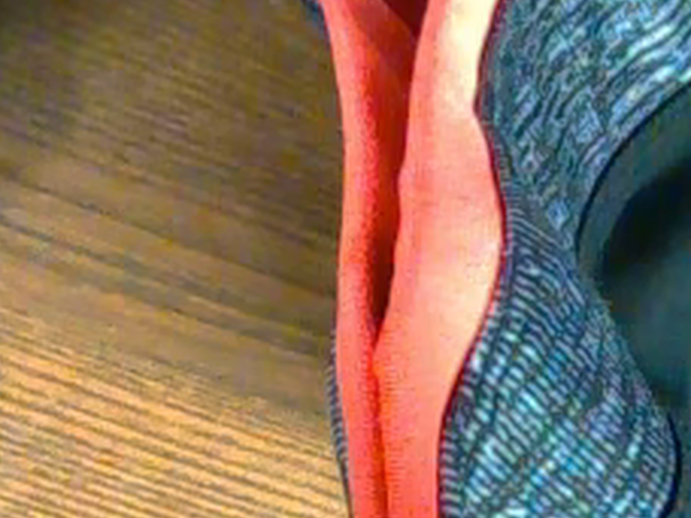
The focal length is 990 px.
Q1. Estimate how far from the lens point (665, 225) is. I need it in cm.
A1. 18.7 cm

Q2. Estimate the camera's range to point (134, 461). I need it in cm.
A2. 17.6 cm

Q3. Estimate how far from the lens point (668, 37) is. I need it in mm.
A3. 178 mm

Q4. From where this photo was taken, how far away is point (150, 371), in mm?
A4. 177 mm

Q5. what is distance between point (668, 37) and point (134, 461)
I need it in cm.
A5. 12.3 cm

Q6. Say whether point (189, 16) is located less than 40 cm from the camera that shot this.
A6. Yep

